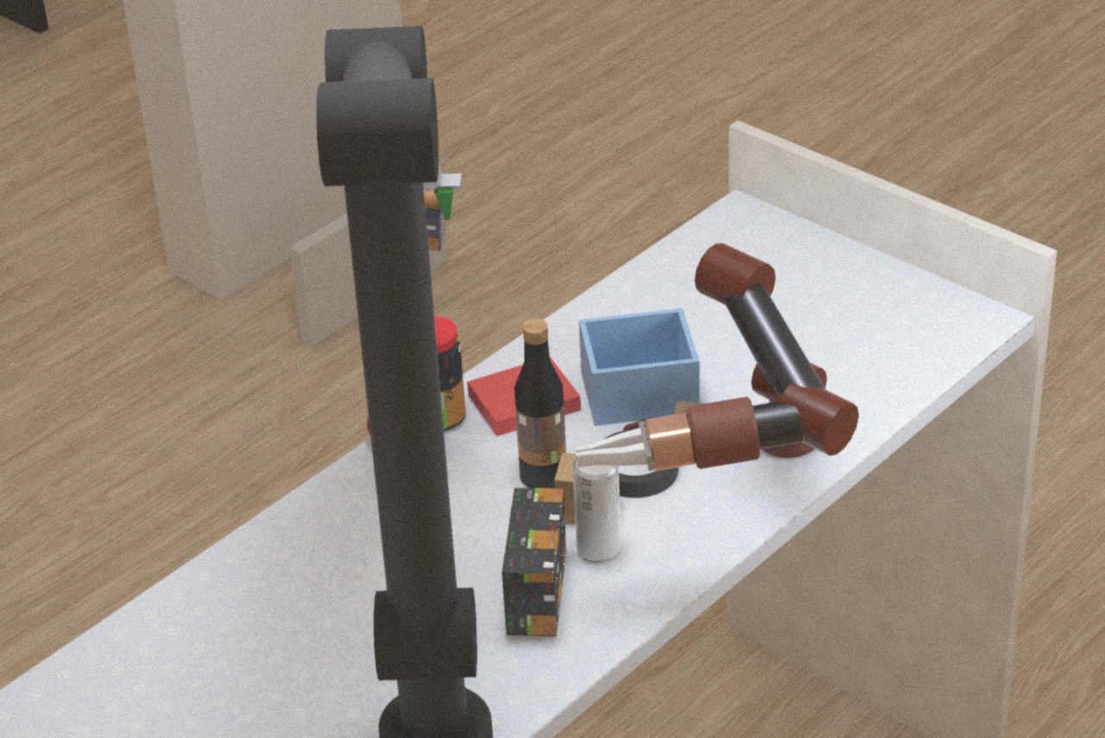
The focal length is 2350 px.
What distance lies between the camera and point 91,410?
452.7 centimetres

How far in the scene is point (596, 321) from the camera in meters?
3.050

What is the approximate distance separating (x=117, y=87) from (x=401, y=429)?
3.429m

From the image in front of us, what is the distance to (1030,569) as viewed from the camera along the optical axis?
13.311 feet

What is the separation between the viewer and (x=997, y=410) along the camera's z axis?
329.3 cm

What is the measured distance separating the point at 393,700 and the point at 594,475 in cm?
35.7

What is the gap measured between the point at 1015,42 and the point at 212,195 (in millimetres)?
2002

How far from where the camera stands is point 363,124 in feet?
6.850

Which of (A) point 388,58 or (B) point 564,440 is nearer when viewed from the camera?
(A) point 388,58

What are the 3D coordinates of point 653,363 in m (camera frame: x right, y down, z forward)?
(0.128, -0.007, 2.972)

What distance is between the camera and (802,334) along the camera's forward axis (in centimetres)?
315.2

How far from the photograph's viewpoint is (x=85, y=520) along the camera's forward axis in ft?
13.989

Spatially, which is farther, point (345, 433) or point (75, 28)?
point (75, 28)

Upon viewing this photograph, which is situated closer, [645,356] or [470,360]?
[645,356]

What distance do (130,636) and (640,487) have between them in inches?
25.20

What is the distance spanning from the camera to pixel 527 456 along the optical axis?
288.7cm

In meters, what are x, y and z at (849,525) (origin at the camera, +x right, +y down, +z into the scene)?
(0.459, 0.243, 3.634)

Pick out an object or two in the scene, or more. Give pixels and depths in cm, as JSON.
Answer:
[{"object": "box", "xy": [534, 562], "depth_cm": 265.9}, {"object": "can", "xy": [596, 511], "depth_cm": 275.1}]
